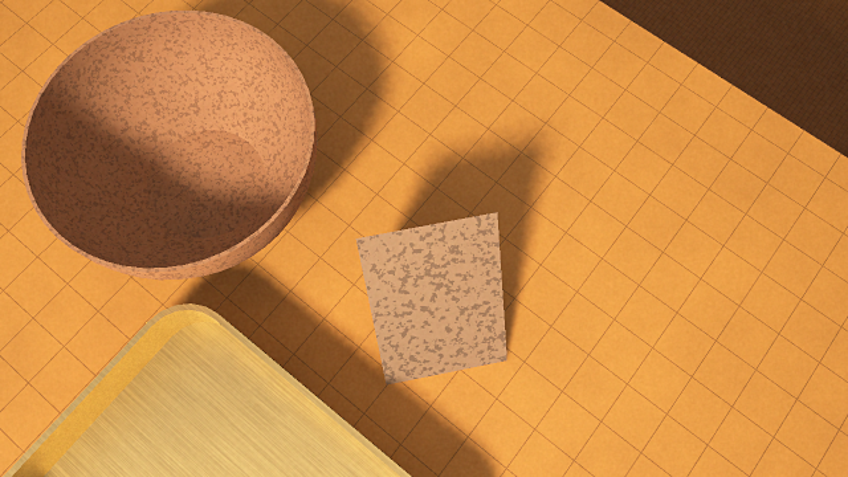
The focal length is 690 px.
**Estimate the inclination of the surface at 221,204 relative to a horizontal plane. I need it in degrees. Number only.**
0

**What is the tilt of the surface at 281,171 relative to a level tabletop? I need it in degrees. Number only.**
39

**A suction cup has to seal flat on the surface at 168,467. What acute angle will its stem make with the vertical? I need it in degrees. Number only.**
0

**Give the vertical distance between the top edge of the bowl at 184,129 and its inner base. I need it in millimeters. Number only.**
64

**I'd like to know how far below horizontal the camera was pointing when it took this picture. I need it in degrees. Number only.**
71

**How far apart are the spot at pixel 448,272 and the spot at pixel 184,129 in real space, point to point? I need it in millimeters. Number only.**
194

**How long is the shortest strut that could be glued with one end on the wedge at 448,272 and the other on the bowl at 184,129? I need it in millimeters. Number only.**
40

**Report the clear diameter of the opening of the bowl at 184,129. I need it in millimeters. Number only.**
143

